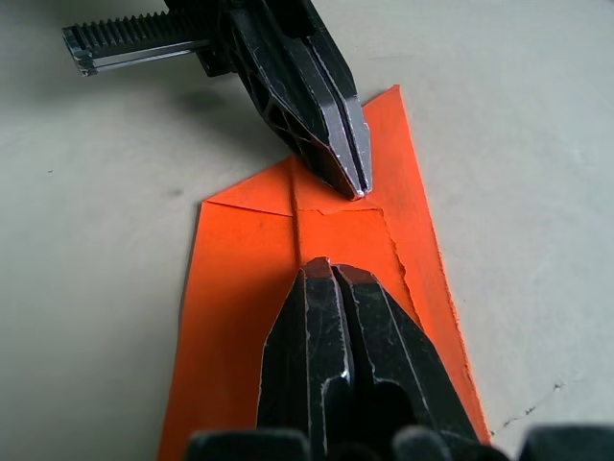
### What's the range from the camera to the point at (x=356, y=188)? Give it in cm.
12.1cm

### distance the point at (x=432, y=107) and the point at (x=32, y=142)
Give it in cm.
14.6cm

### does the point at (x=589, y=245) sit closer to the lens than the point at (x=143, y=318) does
no

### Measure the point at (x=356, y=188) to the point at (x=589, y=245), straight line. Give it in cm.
8.0cm

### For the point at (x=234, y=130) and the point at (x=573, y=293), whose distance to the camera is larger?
the point at (x=234, y=130)

